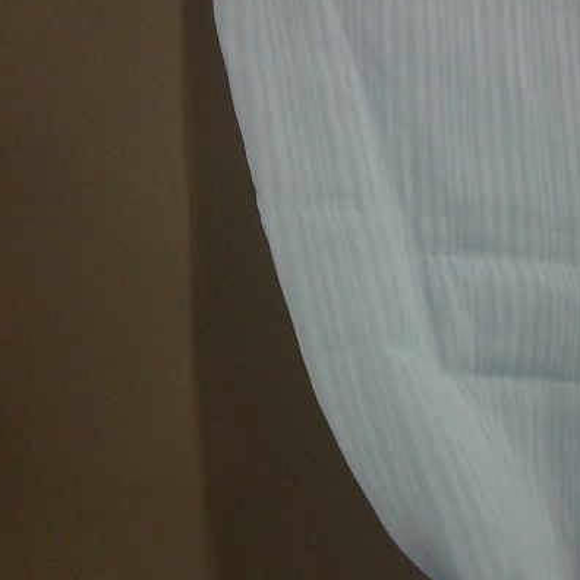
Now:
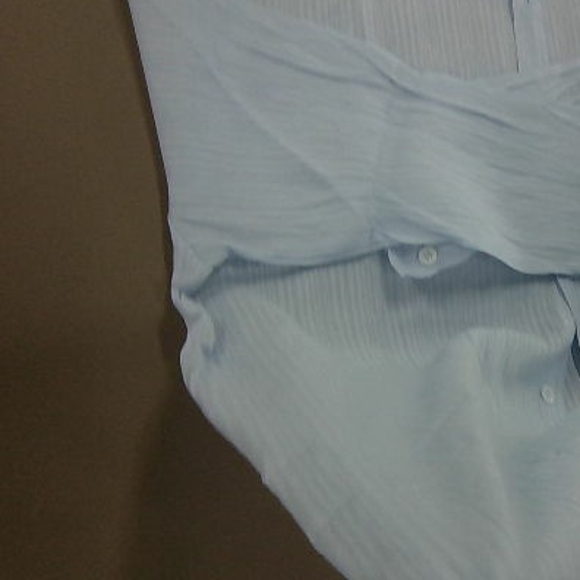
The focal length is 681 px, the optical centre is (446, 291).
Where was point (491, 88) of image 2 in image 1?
out of view
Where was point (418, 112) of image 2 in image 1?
out of view
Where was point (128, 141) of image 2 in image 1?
out of view
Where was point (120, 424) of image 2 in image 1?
[135, 296]
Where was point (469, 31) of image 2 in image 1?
out of view
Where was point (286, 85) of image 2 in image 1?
out of view
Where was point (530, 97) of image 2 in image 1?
out of view
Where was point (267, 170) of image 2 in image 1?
out of view
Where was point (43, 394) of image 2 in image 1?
out of view
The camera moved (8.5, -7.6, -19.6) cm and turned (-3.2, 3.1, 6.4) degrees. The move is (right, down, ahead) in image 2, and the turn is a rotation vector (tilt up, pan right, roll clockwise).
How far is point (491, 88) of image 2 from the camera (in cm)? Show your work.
Match in image 1: out of view, so can't triangulate
Estimated depth: about 49.6 cm
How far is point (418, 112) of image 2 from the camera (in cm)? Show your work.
Match in image 1: out of view, so can't triangulate
Estimated depth: about 47.7 cm
